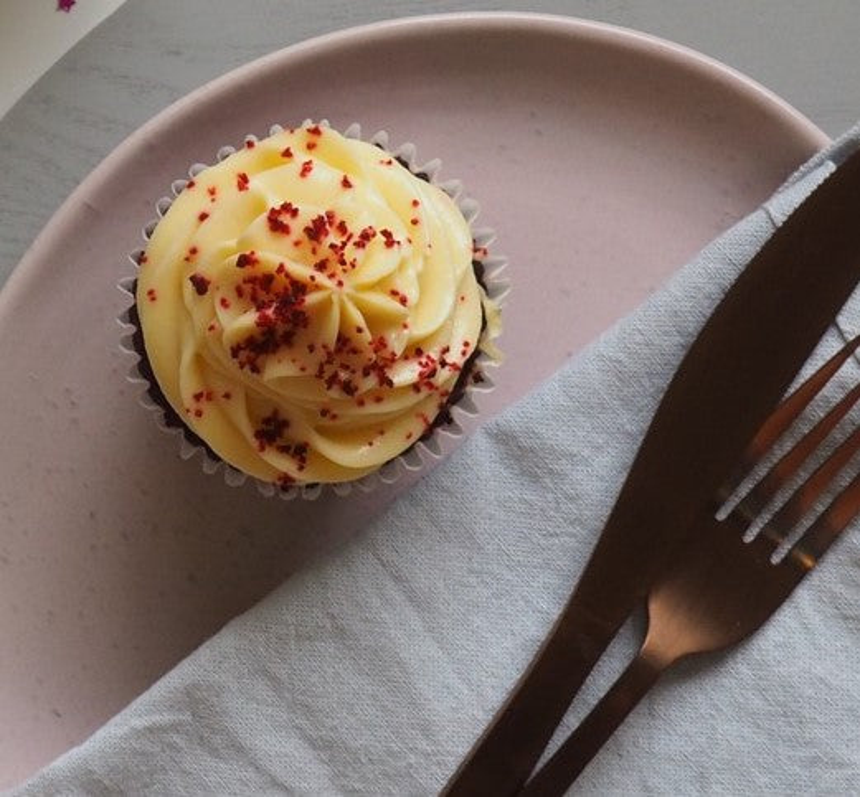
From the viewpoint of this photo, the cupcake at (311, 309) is 40 cm away.
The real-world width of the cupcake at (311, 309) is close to 6 cm.
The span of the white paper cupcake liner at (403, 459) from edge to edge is 7 cm.
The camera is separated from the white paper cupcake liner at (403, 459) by 43 cm.
